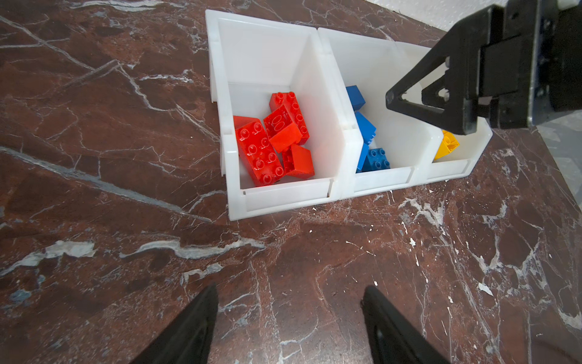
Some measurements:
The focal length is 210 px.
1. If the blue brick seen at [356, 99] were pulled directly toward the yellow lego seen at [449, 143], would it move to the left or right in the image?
Right
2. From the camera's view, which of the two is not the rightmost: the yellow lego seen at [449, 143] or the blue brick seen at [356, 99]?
The blue brick
